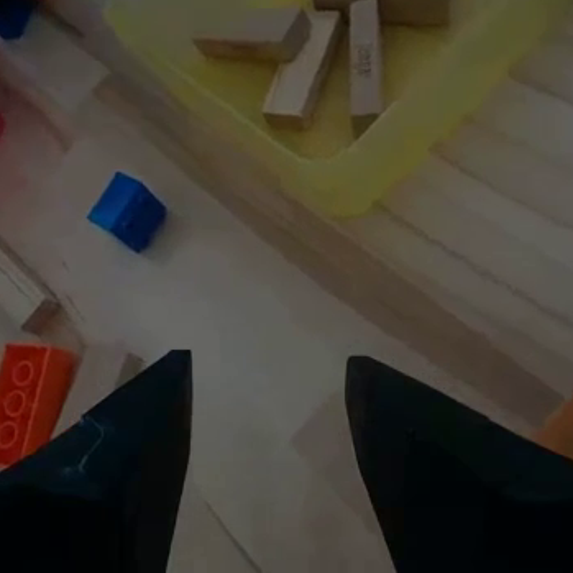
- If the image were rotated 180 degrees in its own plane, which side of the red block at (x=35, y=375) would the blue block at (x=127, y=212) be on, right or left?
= left
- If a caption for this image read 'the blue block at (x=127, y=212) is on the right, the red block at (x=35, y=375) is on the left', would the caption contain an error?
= no
